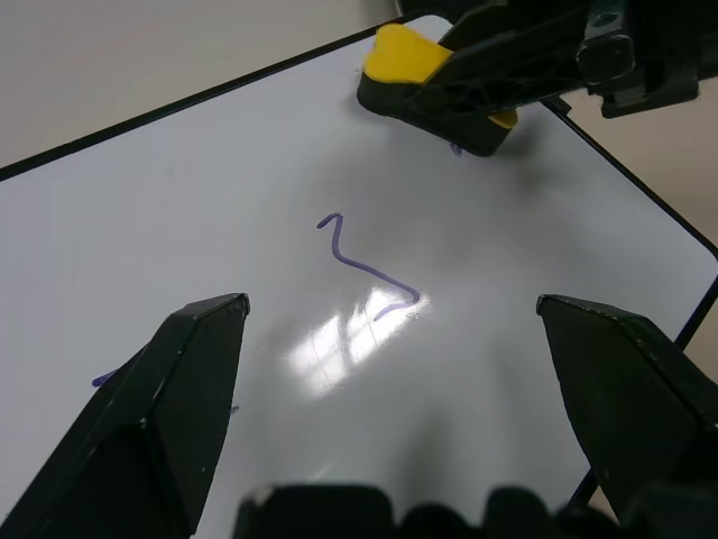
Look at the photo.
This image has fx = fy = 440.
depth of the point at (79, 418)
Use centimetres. The camera is 6.0 cm from the point at (79, 418).
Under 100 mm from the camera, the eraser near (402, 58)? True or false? False.
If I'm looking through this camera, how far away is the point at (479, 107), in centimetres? The depth is 16.6 cm.
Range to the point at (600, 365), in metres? I'd say 0.079 m.
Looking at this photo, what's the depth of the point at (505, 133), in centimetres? Looks like 18.0 cm.
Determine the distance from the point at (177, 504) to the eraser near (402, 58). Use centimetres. Looks like 17.2 cm.
